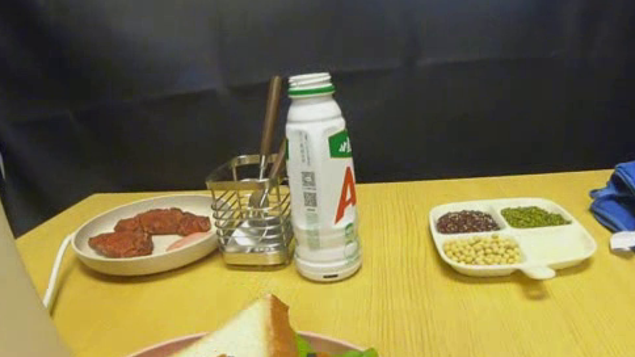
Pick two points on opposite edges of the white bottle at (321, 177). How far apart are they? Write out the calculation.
Real size ≈ 5.7 cm
Edges: (288, 180), (355, 174)
Size in pixels = √((355 − 288)² + (180 − 174)²) = 67 px
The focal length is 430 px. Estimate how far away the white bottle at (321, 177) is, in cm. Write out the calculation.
Depth = focal length × real size / size in pixels = 430 × 5.7 / 67 = 36.6 cm
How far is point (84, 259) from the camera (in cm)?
44.6
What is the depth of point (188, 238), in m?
0.514
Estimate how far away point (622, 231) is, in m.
0.333
